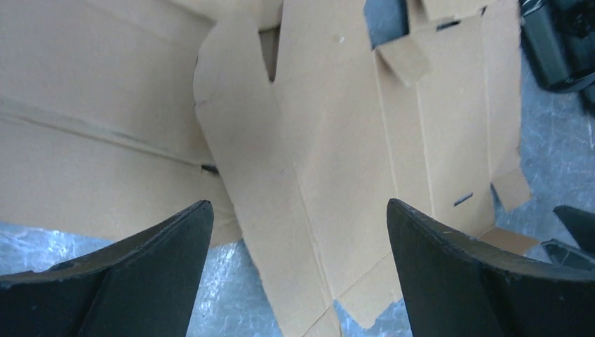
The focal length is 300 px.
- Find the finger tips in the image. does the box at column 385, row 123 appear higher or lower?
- Higher
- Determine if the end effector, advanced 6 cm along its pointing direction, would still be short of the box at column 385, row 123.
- Yep
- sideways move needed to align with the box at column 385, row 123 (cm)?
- 7.2 cm right
